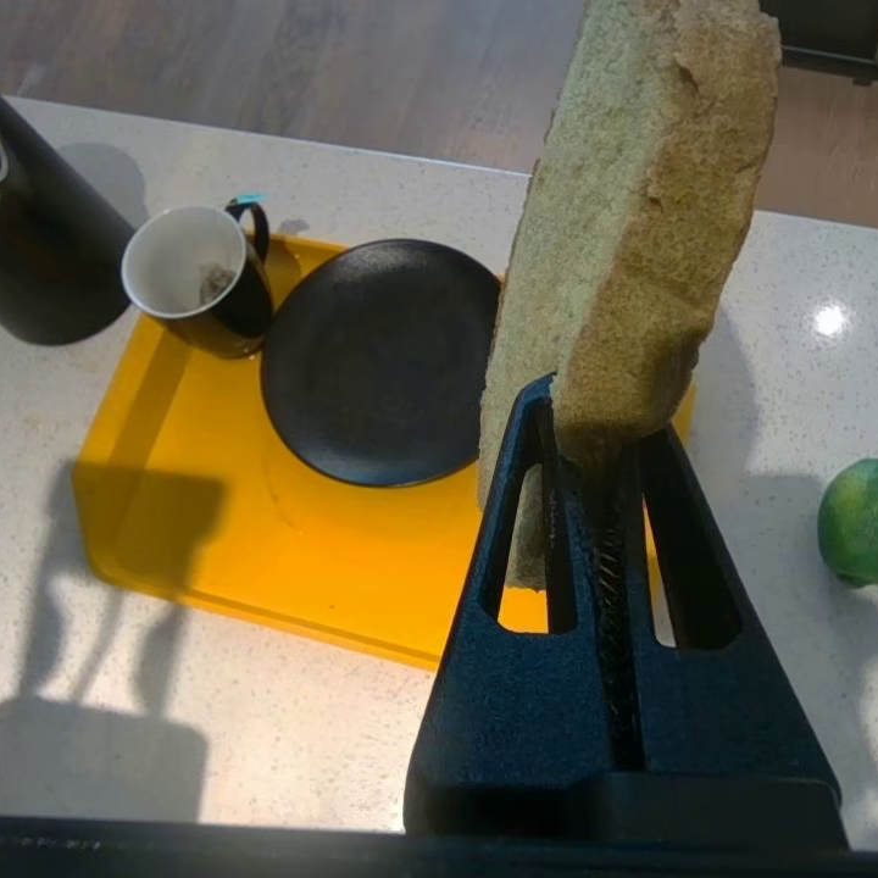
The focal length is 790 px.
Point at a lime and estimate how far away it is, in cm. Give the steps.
Pixel: (870, 521)
Endpoints: (870, 457), (870, 585)
Size in the image = 585 - 457 = 128 px
Real size ~ 8.3 cm
Depth = focal length * real size / size in the image = 790 * 8.3 / 128 = 51.2 cm
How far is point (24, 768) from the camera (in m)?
0.540
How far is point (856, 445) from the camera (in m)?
0.570
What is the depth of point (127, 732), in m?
0.543
